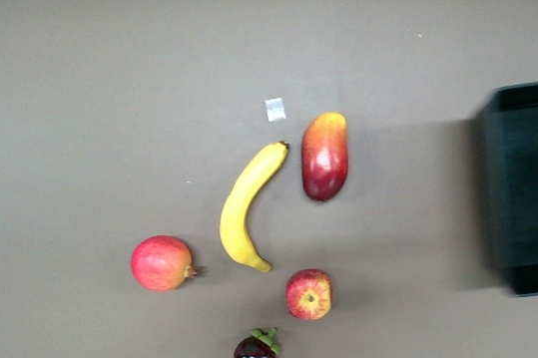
Tell me how wide the apple at (308, 287) is.
[A] 3.1 cm
[B] 6.4 cm
[C] 0.7 cm
[D] 1.5 cm
Answer: [B] 6.4 cm
